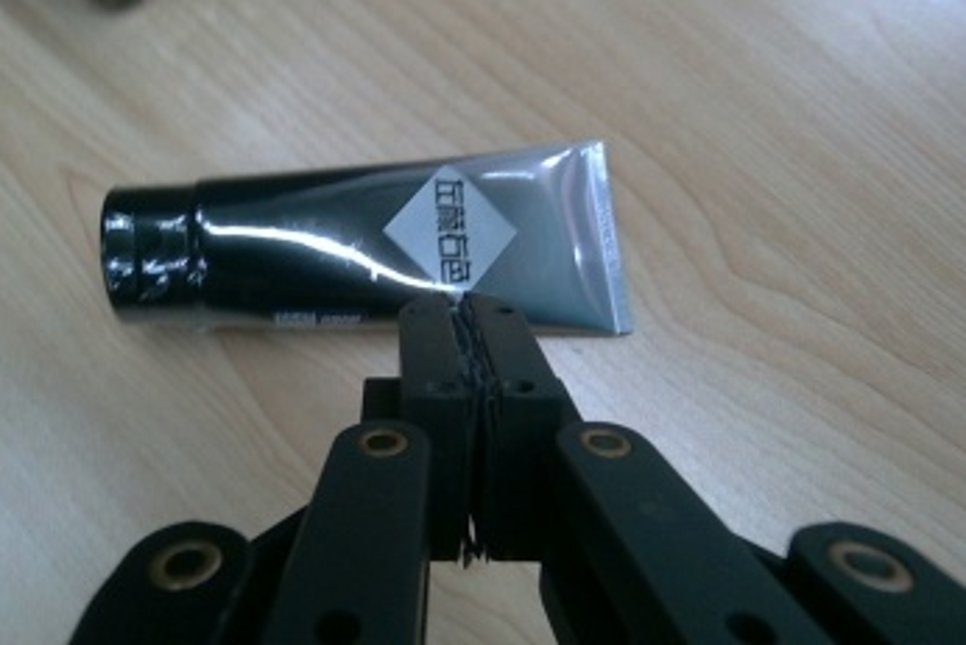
Before I do anything, I need to know how wide the white diamond-shaped label is. Measure in centimetres. Leave out the unit.
Answer: 2.8
From this photo, how wide is the tube? Measure in centimetres. Leave out the unit.
Answer: 4.1
What's the range from the camera to the tube? Measure in centimetres. Leave out the unit.
Answer: 15.9
Need the tube's length. Measure in centimetres. Leave out the unit.
Answer: 14.4
